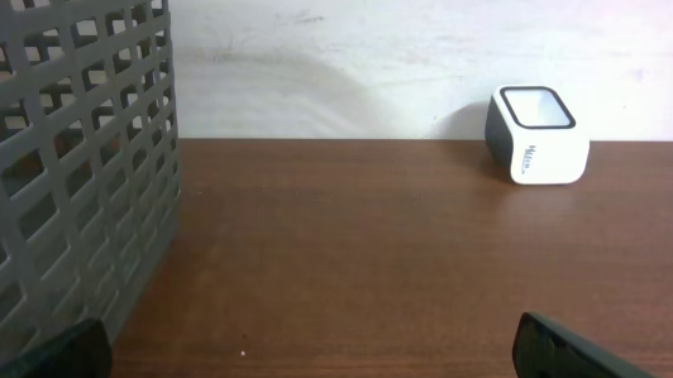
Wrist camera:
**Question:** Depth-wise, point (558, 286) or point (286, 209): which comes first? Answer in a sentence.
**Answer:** Point (558, 286) and point (286, 209) differ in depth, and the closer of them is point (558, 286).

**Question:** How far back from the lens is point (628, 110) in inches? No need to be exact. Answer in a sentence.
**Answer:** The z-distance from the camera to point (628, 110) is 24 inches.

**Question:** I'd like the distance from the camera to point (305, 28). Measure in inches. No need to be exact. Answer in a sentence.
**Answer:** Looking through the camera, point (305, 28) is about 22 inches away.

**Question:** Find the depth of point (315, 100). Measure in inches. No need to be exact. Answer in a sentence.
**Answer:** Measured from the camera, point (315, 100) is 24 inches away.

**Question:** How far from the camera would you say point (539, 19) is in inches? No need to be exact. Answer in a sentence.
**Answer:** Along the camera's viewing axis, point (539, 19) is 22 inches out.

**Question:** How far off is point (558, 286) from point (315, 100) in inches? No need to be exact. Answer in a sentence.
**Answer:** A straight line from point (315, 100) to point (558, 286) would be 16 inches long.

